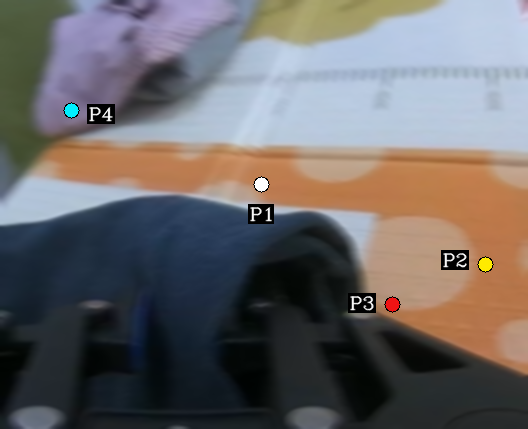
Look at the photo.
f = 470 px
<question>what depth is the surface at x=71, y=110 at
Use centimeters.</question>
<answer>About 54.2 cm</answer>
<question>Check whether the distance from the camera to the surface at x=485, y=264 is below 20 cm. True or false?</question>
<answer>False</answer>
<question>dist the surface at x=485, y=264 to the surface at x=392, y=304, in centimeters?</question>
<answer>About 6.9 cm</answer>
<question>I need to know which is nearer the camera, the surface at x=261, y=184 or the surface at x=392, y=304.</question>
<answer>The surface at x=392, y=304</answer>
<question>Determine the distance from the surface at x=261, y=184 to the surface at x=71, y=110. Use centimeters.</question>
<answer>About 29.1 cm</answer>
